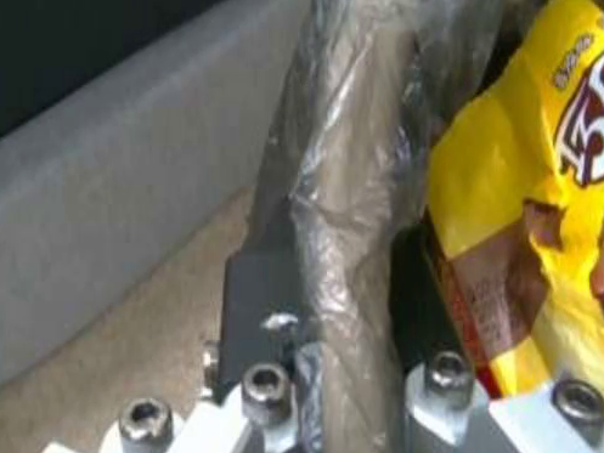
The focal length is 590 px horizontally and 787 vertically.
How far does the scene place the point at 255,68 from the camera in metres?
0.552

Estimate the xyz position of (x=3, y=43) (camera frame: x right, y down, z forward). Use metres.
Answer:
(-0.202, -0.093, 0.380)

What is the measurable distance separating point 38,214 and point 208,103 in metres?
0.165

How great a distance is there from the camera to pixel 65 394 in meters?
0.500

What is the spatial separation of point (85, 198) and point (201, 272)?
0.142 m

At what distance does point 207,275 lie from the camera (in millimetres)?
579

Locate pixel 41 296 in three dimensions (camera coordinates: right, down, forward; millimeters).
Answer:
(-223, 45, 487)

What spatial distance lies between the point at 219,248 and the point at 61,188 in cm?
18.5

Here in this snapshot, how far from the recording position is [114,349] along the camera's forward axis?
20.83 inches

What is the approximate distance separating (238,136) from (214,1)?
11.6 centimetres

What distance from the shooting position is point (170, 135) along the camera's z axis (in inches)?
20.11

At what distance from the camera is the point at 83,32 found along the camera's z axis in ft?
1.372

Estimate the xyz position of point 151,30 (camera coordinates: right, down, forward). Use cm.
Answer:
(-11.9, -11.6, 45.8)

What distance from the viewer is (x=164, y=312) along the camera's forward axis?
1.820 ft

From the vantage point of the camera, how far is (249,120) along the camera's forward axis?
0.581 metres

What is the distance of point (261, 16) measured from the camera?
1.728 feet
